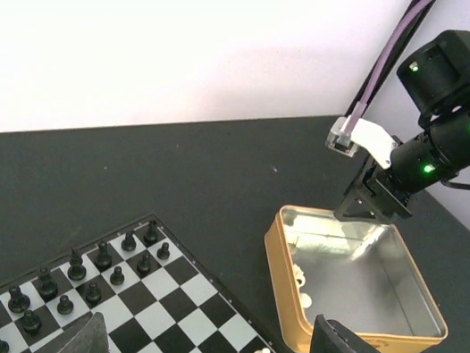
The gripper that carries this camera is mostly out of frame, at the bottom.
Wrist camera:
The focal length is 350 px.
How far do the fingertips need to slide left or right to match up with the board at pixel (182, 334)? Left 30 millimetres
How much does the wrist need to advance for the fingertips to be even with the board? 200 millimetres
